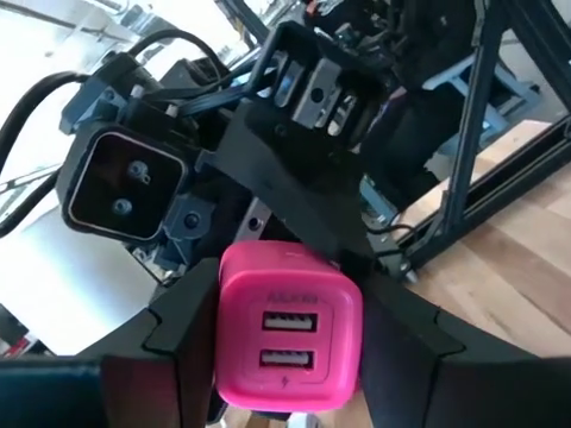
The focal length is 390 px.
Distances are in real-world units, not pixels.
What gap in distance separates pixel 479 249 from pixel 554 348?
198 millimetres

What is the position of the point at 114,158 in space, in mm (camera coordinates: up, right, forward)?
(24, -73, 159)

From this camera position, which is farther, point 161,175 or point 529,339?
point 529,339

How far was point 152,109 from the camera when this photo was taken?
16.9cm

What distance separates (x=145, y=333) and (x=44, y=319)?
19.30 inches

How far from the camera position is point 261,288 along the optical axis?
8.0 centimetres

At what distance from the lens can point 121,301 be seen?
0.468m

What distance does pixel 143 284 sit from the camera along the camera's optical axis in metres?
0.493

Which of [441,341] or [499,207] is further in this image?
[499,207]

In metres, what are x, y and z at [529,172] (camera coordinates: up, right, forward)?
(0.060, 0.357, 0.598)

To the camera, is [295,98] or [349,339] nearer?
[349,339]

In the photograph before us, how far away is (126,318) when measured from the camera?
0.466m

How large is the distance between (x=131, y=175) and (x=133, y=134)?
18 millimetres

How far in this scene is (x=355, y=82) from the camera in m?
0.174

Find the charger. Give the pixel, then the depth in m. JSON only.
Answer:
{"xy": [289, 323], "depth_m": 0.082}

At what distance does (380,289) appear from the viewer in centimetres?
8.8

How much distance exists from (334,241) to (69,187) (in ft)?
0.381

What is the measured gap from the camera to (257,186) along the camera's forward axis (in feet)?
0.443
